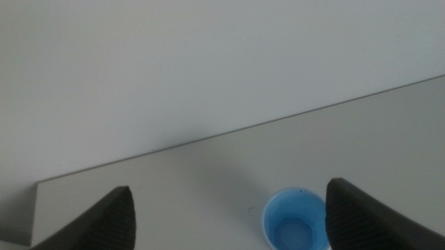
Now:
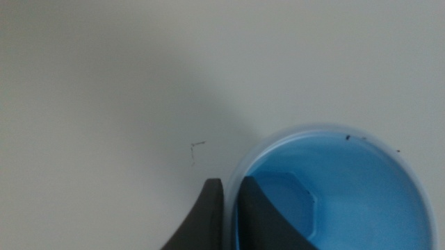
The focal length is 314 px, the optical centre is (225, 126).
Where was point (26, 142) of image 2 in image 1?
[180, 226]
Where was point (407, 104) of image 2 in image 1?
hidden
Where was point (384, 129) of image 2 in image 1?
hidden
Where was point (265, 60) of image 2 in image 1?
[281, 175]
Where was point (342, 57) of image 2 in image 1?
[318, 169]
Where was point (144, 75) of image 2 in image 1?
[227, 190]
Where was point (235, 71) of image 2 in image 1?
[268, 182]
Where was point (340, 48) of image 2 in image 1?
[316, 165]
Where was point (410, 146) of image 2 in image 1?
hidden
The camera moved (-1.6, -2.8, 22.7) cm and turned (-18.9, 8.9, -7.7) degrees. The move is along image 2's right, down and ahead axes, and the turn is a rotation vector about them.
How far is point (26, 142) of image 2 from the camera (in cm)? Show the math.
In image 1: (180, 226)
Lens distortion: small
Without the rotation = (180, 226) rotated by (18.9, -8.9, 7.7) degrees = (125, 111)
Shift in x = 125 - 26 = 99 px
Pixels from centre = 125 - 225 = -100 px
Depth = (focal length × move right - pixels from centre × move ahead) / shift = (314 × (-1.6) - (-100) × 22.7) / 99 = (-502.4 - (-2270)) / 99 = 1767.6 / 99 = 17.9 cm
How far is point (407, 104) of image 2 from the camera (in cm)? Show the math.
In image 1: hidden, so can't triangulate
Estimated depth ≈ 19.2 cm
